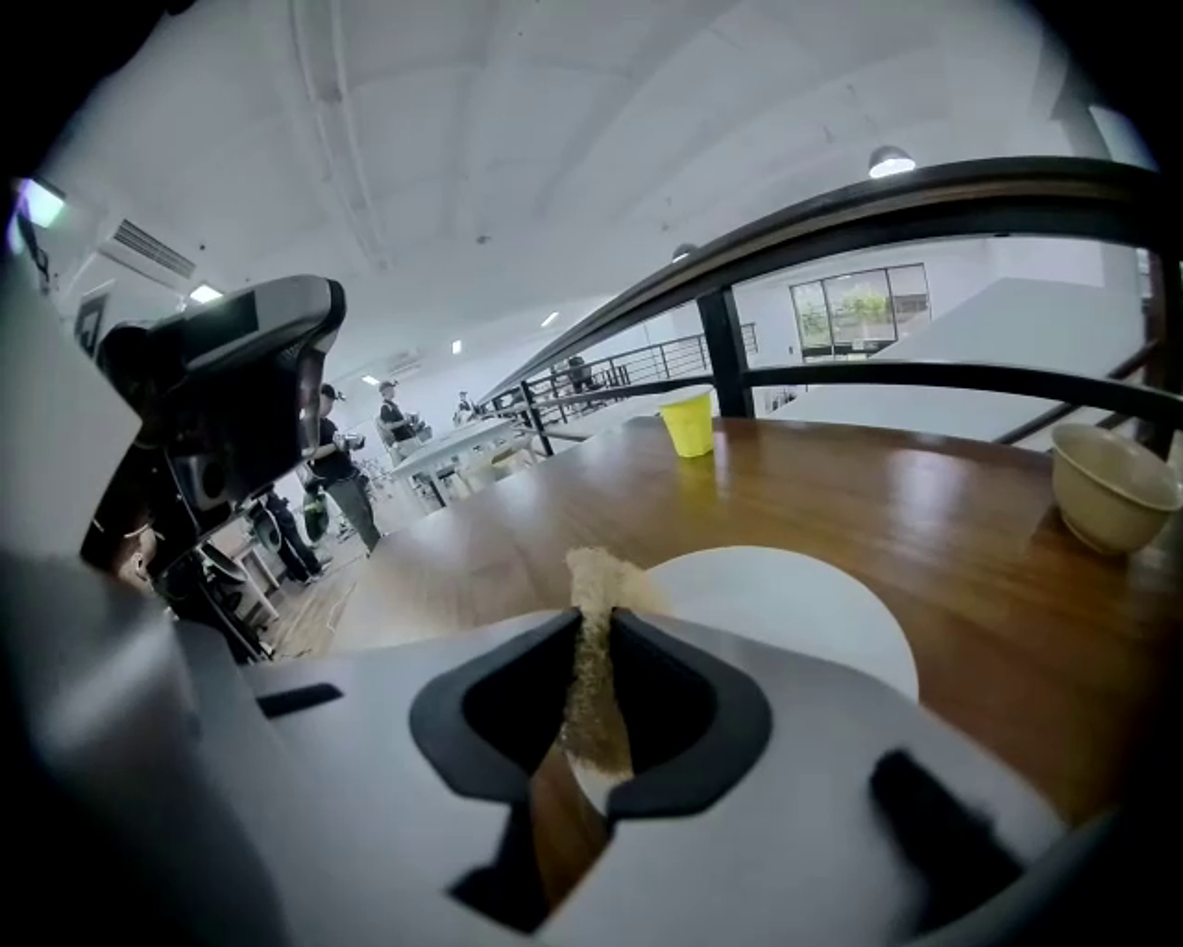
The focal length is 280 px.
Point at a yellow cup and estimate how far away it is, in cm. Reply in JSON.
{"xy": [688, 422], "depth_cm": 31.9}
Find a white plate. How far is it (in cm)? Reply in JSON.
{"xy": [797, 620], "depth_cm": 10.7}
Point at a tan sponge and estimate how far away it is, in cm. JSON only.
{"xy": [590, 581], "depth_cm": 11.3}
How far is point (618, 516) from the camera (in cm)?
26.8
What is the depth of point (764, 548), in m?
0.151
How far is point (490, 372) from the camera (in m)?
4.234
